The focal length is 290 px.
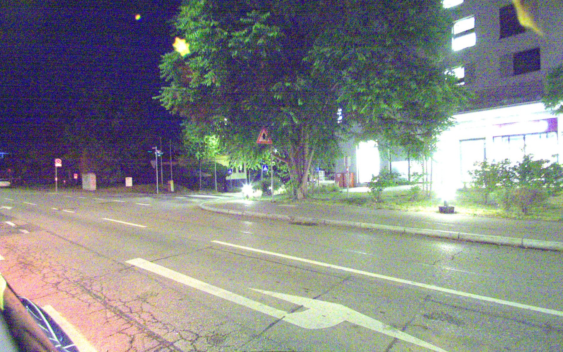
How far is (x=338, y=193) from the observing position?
57.1 feet

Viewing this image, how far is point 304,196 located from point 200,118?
5.50 meters

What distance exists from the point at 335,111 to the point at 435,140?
370cm

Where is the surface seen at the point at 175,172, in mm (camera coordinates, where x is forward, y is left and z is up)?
(42269, 14728, 289)

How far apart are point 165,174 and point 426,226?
4109 centimetres

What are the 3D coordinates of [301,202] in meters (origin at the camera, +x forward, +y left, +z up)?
(12.02, -1.02, -1.11)

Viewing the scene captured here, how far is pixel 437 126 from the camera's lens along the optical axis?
11593 mm

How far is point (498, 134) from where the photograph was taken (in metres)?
17.2

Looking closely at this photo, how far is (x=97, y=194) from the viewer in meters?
25.9

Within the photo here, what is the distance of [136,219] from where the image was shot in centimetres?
992

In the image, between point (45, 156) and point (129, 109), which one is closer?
point (129, 109)

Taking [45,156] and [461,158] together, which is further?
[45,156]

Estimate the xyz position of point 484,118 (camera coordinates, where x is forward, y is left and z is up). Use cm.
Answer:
(1766, -1254, 333)

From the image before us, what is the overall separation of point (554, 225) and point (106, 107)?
3340 cm

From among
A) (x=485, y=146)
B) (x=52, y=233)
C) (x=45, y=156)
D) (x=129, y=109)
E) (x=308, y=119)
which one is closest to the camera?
(x=52, y=233)

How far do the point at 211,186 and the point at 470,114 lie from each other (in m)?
30.2

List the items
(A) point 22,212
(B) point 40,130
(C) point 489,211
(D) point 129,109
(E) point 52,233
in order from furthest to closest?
(B) point 40,130 > (D) point 129,109 > (A) point 22,212 > (C) point 489,211 > (E) point 52,233

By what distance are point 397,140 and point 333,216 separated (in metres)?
4.22

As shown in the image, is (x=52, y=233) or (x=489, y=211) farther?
(x=489, y=211)

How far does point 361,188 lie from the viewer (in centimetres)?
2219

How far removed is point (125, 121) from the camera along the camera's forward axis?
1192 inches

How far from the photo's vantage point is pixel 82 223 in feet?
30.0

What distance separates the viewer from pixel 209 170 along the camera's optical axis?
129 ft
